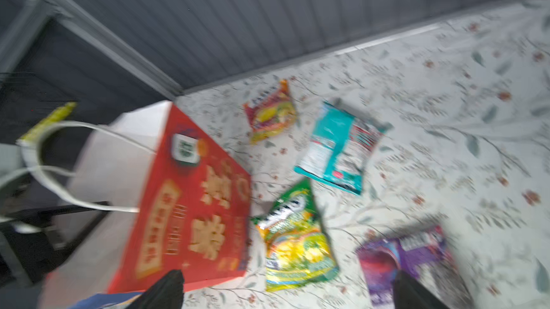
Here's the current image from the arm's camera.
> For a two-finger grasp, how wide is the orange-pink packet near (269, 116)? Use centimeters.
Around 11.9 cm.
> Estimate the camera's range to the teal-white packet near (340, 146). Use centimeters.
Around 39.6 cm.
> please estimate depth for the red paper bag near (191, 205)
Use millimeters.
Around 296 mm.
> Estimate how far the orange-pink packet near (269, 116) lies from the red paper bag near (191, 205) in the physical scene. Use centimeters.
Around 27.1 cm.
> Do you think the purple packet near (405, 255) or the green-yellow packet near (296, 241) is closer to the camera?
The purple packet.
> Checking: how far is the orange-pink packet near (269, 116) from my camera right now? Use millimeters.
Around 499 mm.
